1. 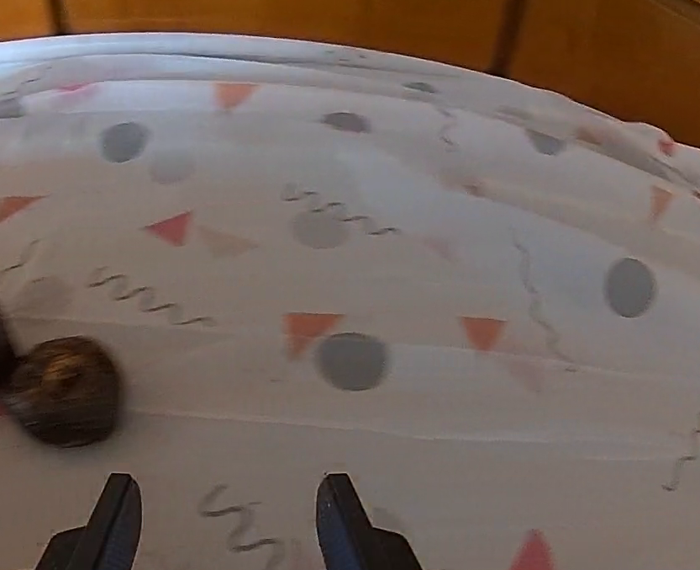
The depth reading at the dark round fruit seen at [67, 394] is 16.1 cm.
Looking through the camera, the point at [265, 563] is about 15.6 cm away.
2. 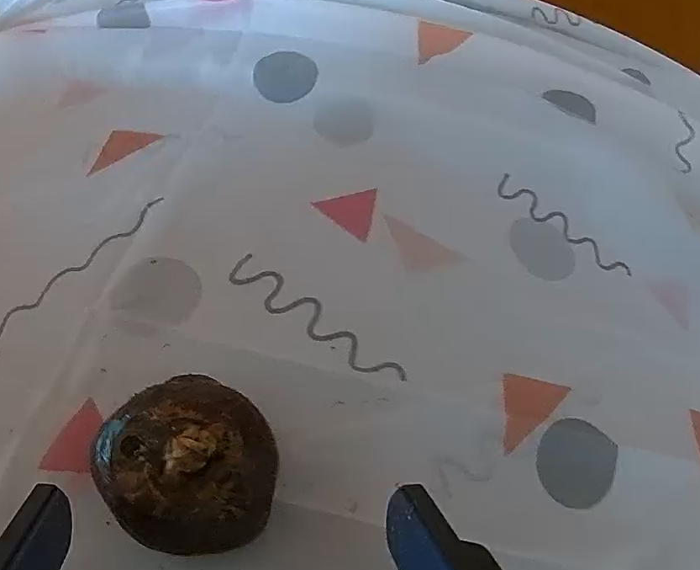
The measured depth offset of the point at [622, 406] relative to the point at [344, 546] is 3.6 cm.
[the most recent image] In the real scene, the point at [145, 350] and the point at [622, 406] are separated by 16.3 cm, point to point.
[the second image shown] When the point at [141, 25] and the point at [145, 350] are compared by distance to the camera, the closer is the point at [145, 350].
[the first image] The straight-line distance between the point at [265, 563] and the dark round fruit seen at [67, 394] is 9.3 cm.
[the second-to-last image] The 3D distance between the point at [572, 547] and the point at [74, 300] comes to 24.7 cm.
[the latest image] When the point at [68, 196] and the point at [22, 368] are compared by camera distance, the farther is the point at [68, 196].
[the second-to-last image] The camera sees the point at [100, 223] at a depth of 25.4 cm.
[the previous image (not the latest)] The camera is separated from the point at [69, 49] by 36.3 cm.
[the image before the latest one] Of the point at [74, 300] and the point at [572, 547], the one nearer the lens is the point at [572, 547].
